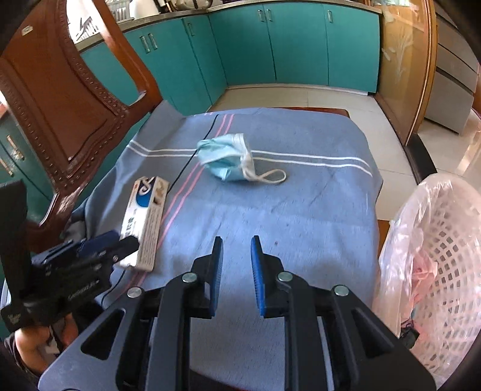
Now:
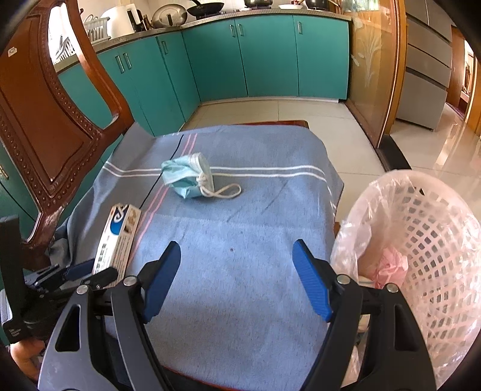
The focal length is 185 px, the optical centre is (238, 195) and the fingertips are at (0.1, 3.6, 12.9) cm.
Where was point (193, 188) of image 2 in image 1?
[234, 169]
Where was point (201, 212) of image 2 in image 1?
[242, 199]
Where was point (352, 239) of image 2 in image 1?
[407, 241]
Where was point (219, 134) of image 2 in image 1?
[257, 117]
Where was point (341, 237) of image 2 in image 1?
[398, 238]
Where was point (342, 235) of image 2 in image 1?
[399, 236]
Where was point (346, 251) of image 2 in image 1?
[404, 254]
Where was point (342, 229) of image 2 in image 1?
[395, 229]
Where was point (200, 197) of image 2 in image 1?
[240, 181]
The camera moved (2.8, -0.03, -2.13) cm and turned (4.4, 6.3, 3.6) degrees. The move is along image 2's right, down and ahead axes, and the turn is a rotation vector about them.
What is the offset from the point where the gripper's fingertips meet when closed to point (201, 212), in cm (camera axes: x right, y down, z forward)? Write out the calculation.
Same point in image 1: (242, 199)
Lens distortion: small
Corrected for the turn = (242, 199) rotated by (-4.4, -6.3, -3.6) degrees = (222, 214)
Shift in x = 222 − 201 = 21 px
Pixels from centre = 222 − 238 = -16 px
Depth = (focal length × move right − pixels from centre × move ahead) ÷ shift = (185 × 2.8 − (-16) × (-2.13)) ÷ 21 = (518 − 34.08) ÷ 21 = 483.92 ÷ 21 = 23.0 cm
Right of the camera = (x − centre x) × depth ÷ focal length = (201 − 238) × 23.0 ÷ 185 = -4.6 cm
Down from the camera = (y − centre y) × depth ÷ focal length = (212 − 195) × 23.0 ÷ 185 = 2.1 cm
Offset = (right, down, depth) − fingertips = (-4.6, 2.1, 23.0) − (0.1, 3.6, 12.9) = (-4.7, -1.5, 10.1) cm
If I closed now, would that point be between the fingertips? no
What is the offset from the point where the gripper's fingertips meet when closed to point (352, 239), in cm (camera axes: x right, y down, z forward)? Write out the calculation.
Same point in image 1: (407, 241)
Lens distortion: too large to triangulate
Depth ≈ 12.3 cm
Right of the camera ≈ 9.0 cm
Down from the camera ≈ 3.5 cm
Offset = (right, down, depth) − fingertips = (9.0, 3.5, 12.3) − (0.1, 3.6, 12.9) = (8.9, -0.1, -0.6) cm
If I closed now, would that point be between the fingertips? no
